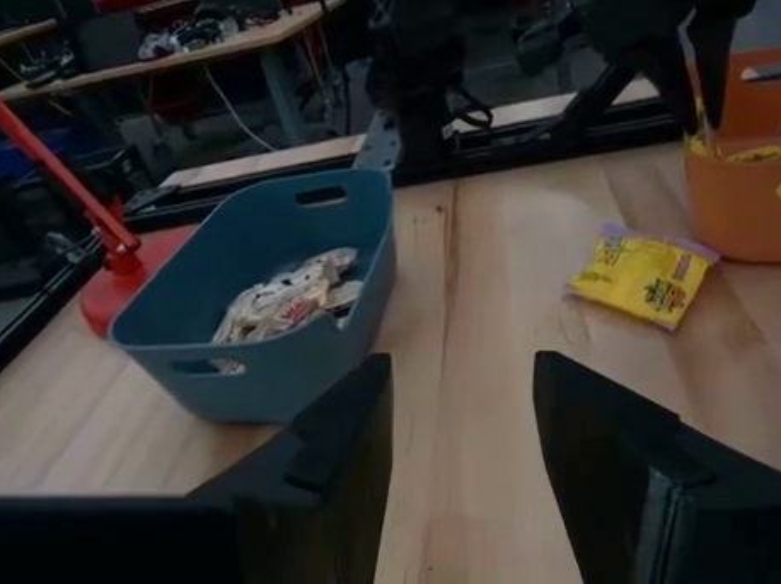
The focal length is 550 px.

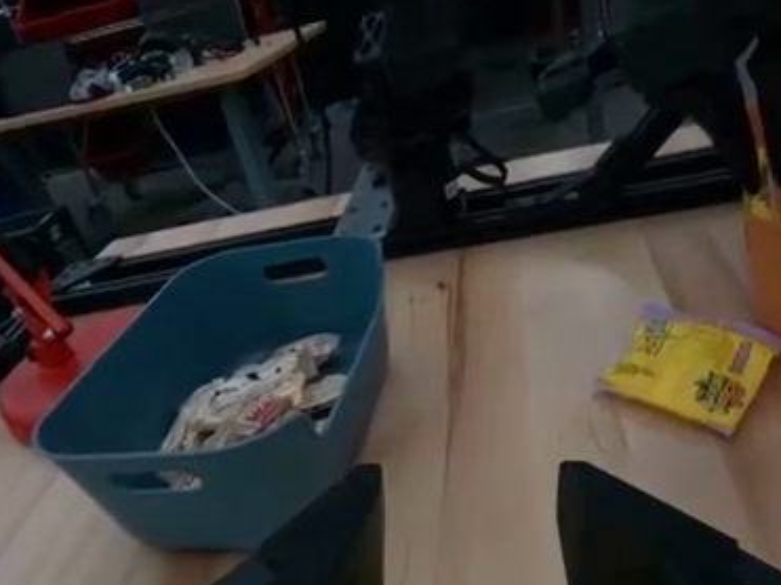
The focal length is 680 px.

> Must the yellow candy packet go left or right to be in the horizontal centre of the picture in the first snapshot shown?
Left.
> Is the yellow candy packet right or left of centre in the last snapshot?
Right.
